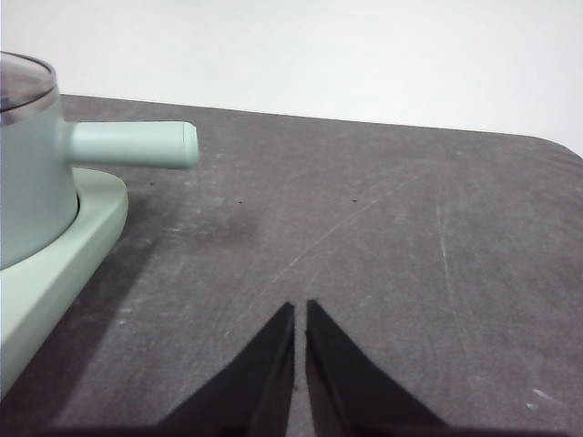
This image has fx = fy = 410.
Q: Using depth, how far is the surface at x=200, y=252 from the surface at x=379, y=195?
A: 224 mm.
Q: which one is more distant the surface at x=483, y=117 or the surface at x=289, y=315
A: The surface at x=483, y=117.
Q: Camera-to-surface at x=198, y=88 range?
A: 697 mm.
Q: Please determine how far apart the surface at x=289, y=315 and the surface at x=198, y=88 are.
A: 655 mm.
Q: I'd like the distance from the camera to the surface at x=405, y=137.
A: 660 mm.
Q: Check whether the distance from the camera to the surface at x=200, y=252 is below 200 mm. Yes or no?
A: No.
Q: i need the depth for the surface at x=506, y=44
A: 643 mm.
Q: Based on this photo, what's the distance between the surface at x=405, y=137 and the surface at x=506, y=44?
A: 210 mm.
